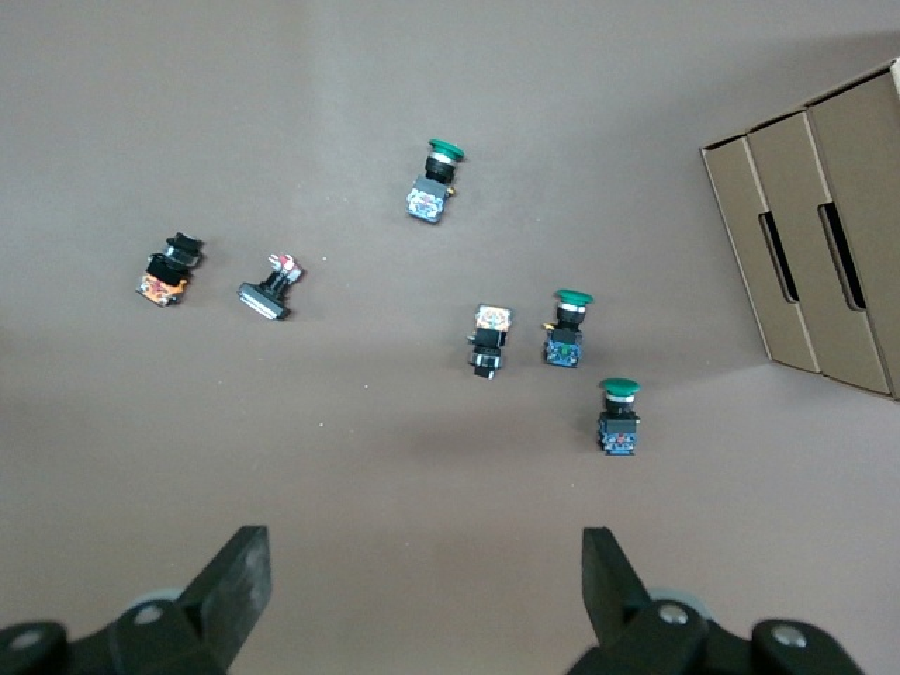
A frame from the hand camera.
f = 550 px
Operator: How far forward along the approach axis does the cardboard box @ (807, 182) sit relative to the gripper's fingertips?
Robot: 27.3 centimeters.
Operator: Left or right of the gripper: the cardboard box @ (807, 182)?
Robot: Right.
